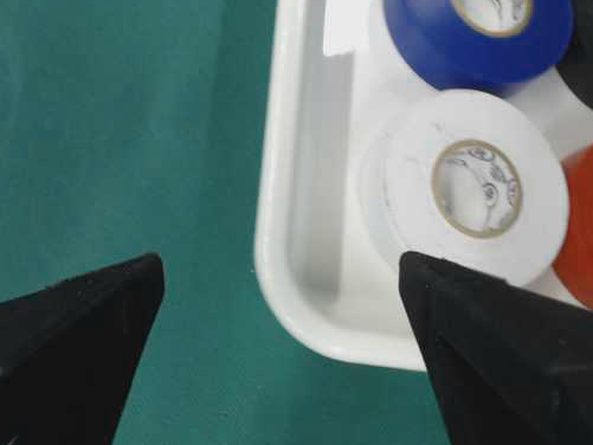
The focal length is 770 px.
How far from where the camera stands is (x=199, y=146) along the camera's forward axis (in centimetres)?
27.1

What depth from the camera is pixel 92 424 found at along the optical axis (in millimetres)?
123

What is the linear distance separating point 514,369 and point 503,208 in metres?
0.198

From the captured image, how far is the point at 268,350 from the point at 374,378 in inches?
1.56

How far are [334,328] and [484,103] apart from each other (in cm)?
11.3

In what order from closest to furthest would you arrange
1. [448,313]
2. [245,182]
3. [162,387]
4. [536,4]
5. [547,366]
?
[547,366] < [448,313] < [162,387] < [245,182] < [536,4]

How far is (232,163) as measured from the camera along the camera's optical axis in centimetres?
27.3

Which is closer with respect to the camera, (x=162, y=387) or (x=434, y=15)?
(x=162, y=387)

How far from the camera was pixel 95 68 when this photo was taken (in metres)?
0.267

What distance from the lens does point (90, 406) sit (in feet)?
0.407

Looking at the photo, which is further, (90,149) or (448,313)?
(90,149)

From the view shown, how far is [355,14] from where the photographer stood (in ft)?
0.994

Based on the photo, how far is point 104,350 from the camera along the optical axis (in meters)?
0.124

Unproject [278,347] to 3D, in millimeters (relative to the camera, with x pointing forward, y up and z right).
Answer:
(260, -42, -6)

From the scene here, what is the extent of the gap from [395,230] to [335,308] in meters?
0.034

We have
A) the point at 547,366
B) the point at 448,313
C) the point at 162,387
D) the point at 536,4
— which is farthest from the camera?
the point at 536,4

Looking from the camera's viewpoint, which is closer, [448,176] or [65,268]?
[65,268]

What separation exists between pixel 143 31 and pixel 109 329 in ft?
0.575

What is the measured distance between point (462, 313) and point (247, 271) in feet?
0.499

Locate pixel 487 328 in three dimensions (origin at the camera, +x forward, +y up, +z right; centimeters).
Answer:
(10.6, -1.5, 2.6)

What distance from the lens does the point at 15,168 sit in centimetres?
24.9

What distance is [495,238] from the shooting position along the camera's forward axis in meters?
0.273

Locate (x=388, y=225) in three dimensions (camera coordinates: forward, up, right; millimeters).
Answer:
(264, -1, 32)
